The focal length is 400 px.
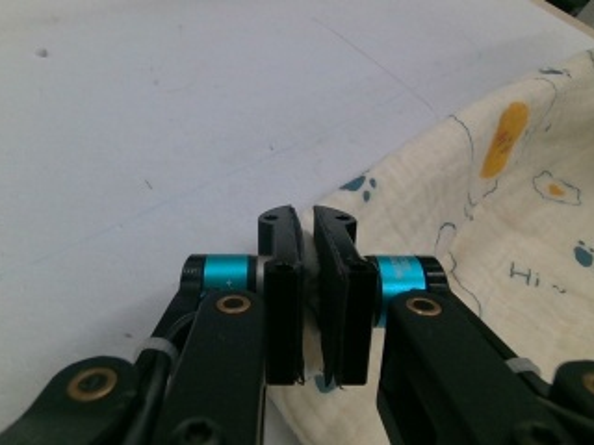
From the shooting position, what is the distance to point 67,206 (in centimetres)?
14.8

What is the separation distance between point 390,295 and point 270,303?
0.95 inches

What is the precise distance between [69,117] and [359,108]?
160 millimetres

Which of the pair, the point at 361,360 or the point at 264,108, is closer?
the point at 361,360

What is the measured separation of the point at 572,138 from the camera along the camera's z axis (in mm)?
255

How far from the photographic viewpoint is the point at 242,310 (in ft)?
0.223

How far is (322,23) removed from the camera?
0.303m

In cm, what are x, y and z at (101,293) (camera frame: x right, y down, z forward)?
(-6.7, 2.4, 13.2)

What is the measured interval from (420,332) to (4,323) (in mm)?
122

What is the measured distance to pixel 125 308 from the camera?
13.2 cm

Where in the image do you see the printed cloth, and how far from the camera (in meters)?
[539,214], 0.228 meters

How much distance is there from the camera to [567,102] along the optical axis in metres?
0.238

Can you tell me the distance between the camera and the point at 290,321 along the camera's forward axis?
8.0 cm

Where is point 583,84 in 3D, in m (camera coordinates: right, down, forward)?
(0.161, -0.078, 0.240)

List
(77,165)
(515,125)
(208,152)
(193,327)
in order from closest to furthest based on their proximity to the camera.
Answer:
(193,327)
(77,165)
(208,152)
(515,125)

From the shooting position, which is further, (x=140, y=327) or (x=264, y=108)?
(x=264, y=108)

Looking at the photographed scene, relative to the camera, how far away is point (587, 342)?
0.182 metres
